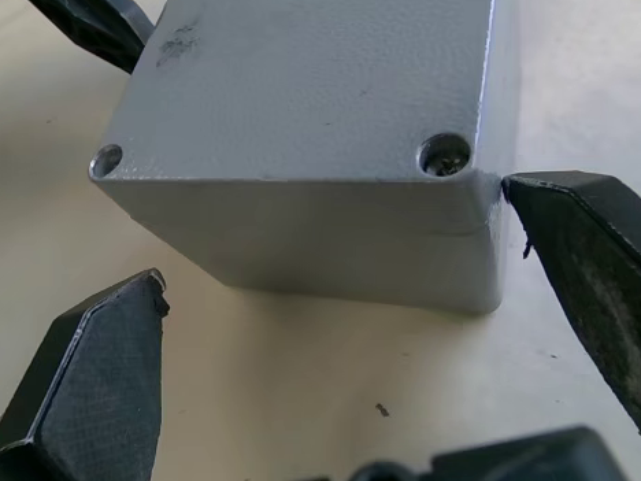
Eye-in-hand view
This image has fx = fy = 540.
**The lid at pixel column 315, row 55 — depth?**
10.2 cm.

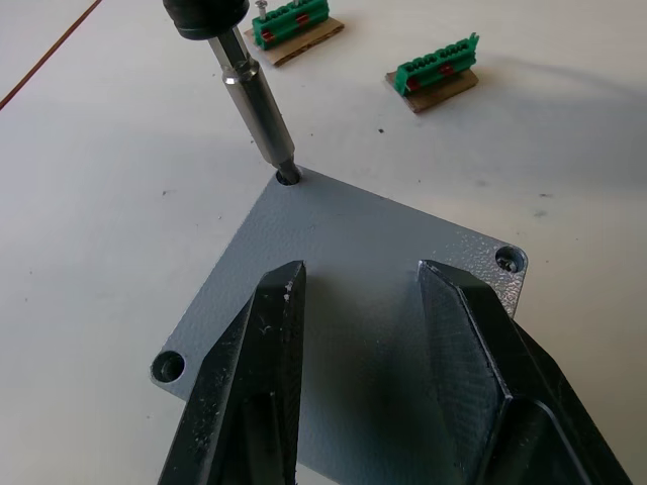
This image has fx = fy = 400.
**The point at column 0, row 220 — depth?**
17.2 cm.

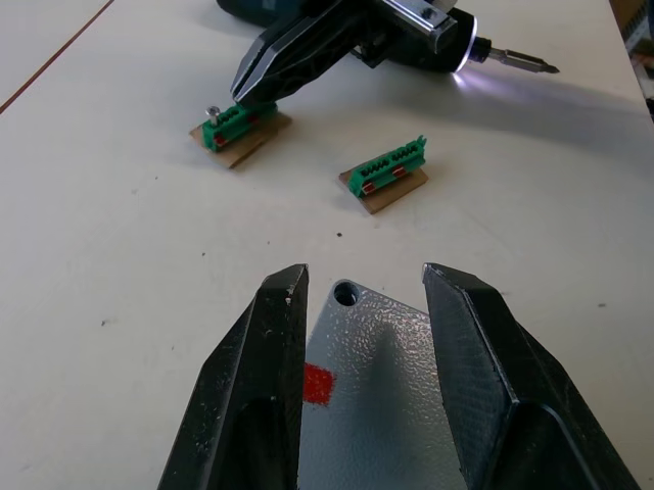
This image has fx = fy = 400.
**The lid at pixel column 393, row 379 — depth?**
10.9 cm.

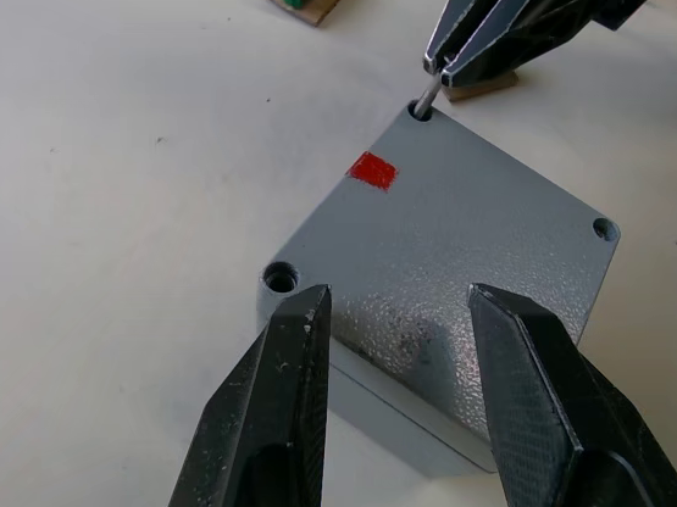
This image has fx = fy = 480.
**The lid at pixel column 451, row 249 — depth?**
11.8 cm.

